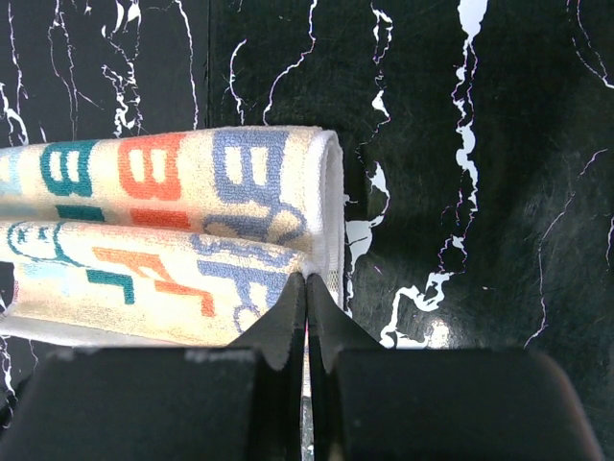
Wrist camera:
Camera-wise, pixel (x=339, y=212) or pixel (x=316, y=284), which is closer?
A. pixel (x=316, y=284)
B. pixel (x=339, y=212)
A
For this photo, is pixel (x=72, y=183) or pixel (x=600, y=177) closer to the camera?
A. pixel (x=600, y=177)
B. pixel (x=72, y=183)
A
Given pixel (x=200, y=157) and pixel (x=561, y=208), return the one closer to the camera.
A. pixel (x=561, y=208)
B. pixel (x=200, y=157)
A
The towel near (x=174, y=240) or pixel (x=336, y=319): which one is farther away from the camera?
A. the towel near (x=174, y=240)
B. pixel (x=336, y=319)
A
How much distance lies between pixel (x=316, y=284) and pixel (x=200, y=157), point to point?
A. 4.4cm
B. 8.9cm
B
Give an estimate of the distance between pixel (x=339, y=212) and the towel near (x=174, y=240).
A. 31.7cm
B. 15.4cm
C. 65.3cm
D. 7.5cm
D
